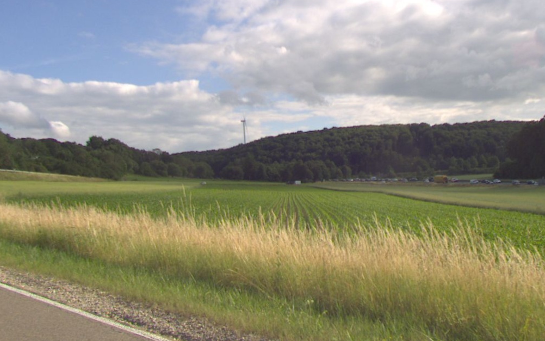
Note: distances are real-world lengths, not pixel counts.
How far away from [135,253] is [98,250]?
0.92m

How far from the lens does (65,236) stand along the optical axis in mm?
12765

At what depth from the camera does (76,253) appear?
39.2 ft

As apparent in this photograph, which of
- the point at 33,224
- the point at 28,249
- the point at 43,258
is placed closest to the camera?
the point at 43,258

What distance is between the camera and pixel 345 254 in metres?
8.86

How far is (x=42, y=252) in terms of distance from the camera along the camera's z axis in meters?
12.0

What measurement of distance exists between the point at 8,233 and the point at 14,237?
592mm

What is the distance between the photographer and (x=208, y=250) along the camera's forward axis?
1012 cm

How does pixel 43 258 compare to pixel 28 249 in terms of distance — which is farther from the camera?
pixel 28 249

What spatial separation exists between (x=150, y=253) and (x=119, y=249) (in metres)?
1.27

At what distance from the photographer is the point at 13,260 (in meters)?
10.7

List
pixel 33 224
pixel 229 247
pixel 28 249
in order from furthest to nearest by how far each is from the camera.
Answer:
pixel 33 224
pixel 28 249
pixel 229 247

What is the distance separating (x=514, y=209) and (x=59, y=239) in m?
61.0

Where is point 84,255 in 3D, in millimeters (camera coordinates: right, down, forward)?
(-3879, 1728, 11591)

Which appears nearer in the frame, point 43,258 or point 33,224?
point 43,258

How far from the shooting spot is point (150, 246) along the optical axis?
12.0 metres

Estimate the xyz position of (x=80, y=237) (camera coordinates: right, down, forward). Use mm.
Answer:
(-4073, 1393, 11947)

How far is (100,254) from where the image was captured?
11.2 m

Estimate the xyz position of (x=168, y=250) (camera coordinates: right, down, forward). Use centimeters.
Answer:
(-180, 137, 968)

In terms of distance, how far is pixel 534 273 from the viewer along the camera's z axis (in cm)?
1736

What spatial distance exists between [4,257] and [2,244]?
211 cm

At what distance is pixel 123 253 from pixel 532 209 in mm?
58109
